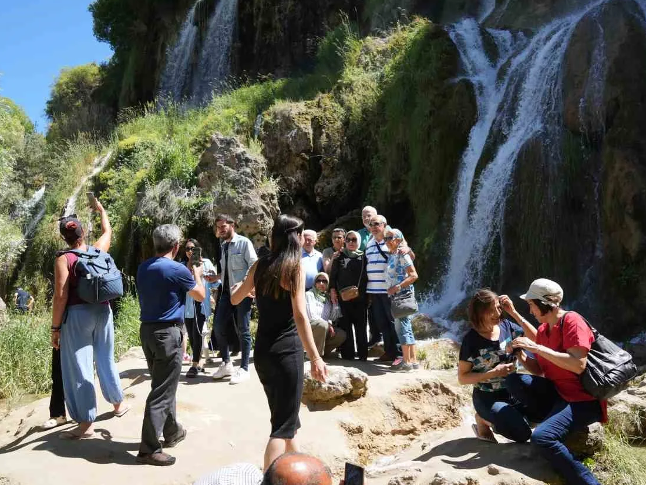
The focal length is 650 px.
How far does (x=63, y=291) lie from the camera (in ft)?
16.4

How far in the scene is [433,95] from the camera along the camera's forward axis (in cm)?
1328

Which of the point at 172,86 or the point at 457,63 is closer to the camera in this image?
the point at 457,63

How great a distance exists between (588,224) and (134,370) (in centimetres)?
715

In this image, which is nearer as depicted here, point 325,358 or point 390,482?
point 390,482

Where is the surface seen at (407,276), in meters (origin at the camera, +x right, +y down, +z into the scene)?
(0.88, 0.35, 6.78)

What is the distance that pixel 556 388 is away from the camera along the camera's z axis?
4.65 meters

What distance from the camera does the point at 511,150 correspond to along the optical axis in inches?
453

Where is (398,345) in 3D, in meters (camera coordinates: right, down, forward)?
(0.84, 1.14, 7.22)

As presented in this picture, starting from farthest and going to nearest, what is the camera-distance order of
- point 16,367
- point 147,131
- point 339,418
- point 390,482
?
point 147,131
point 16,367
point 339,418
point 390,482

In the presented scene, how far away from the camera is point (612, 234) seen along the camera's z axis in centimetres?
978

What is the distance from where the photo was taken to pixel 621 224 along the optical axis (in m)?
9.66

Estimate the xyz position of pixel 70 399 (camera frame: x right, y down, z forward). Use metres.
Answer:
(-1.97, 1.22, 5.04)

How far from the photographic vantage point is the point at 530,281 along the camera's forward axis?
10.4 metres

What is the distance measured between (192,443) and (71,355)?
117 centimetres

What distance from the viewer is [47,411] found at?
635 centimetres

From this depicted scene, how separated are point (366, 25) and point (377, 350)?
1372cm

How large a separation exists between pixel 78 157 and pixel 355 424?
1893 cm

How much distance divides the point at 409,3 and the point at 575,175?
9.83 metres

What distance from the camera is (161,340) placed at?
478cm

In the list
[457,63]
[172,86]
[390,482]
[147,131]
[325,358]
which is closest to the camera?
[390,482]

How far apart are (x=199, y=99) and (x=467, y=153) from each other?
14335 mm

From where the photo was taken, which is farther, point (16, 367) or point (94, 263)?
point (16, 367)
